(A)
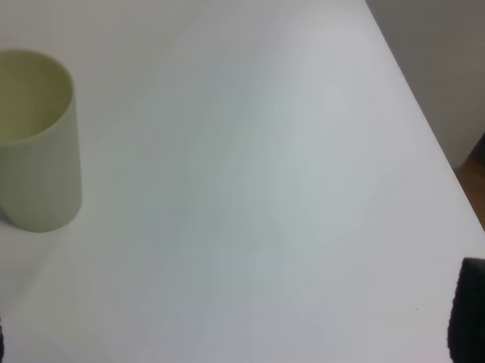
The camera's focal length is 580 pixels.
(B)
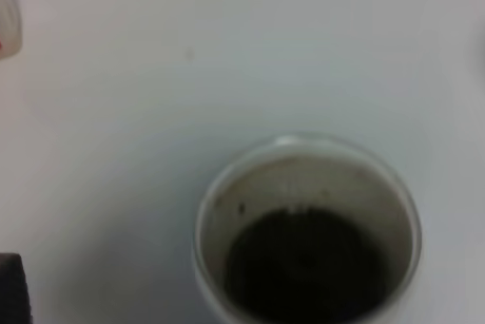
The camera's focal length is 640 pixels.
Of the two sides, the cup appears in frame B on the right.
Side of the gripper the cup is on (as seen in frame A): left
